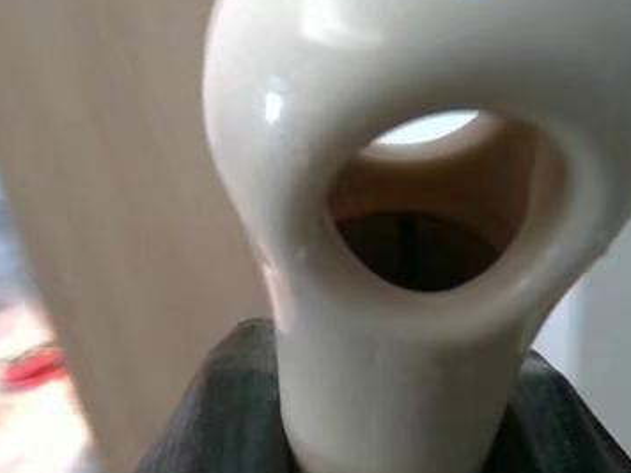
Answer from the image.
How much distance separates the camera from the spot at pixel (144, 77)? 82 cm.
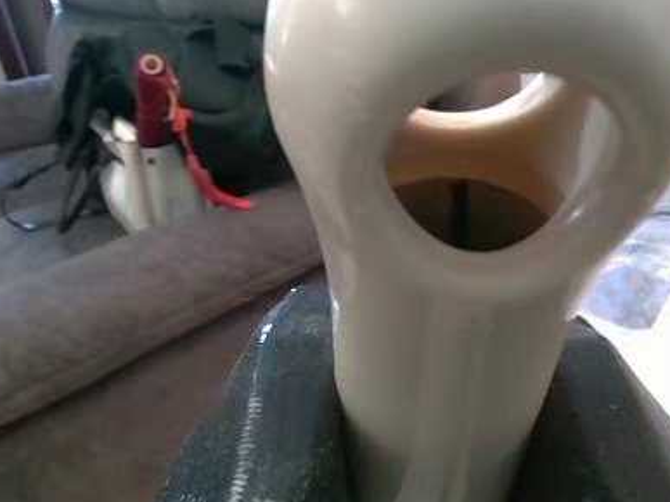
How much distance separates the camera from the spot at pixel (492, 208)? 6 cm.
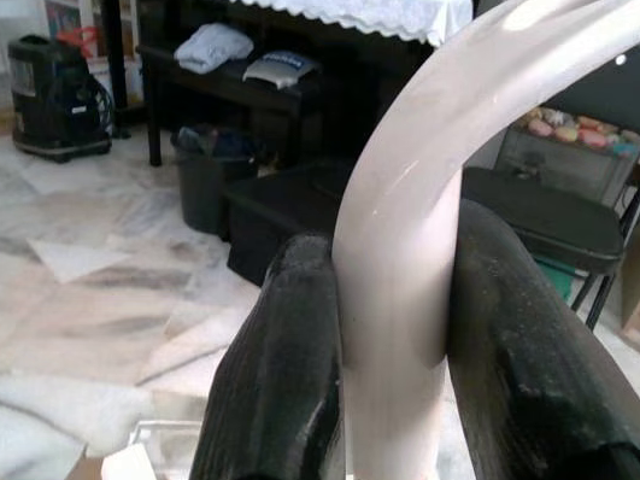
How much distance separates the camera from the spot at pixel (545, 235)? 91 cm.
